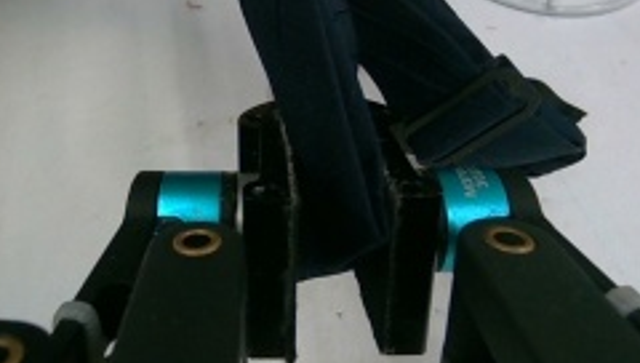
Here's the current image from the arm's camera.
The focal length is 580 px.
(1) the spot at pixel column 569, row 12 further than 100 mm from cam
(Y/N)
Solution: Y
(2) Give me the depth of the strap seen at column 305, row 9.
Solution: about 78 mm
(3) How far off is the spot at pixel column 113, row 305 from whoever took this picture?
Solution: about 69 mm
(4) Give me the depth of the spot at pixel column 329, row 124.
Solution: about 82 mm
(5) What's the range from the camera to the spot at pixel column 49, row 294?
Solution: about 229 mm
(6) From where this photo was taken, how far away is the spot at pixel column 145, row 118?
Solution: about 283 mm
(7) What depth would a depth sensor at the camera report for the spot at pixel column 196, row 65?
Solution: about 305 mm
